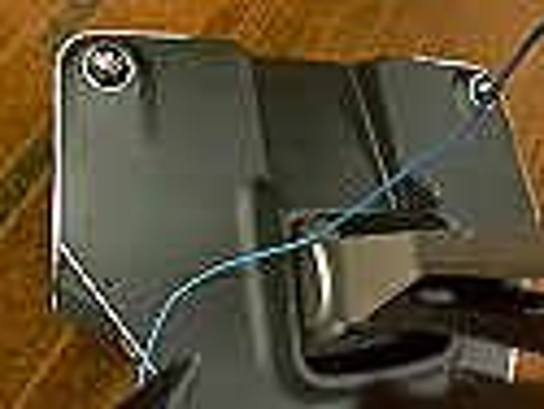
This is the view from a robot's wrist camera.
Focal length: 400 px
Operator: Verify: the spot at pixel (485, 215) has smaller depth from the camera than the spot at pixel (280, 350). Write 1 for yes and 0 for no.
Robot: 0
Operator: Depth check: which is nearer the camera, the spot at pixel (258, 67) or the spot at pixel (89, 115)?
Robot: The spot at pixel (89, 115)
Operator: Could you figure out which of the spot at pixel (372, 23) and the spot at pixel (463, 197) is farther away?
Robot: The spot at pixel (372, 23)
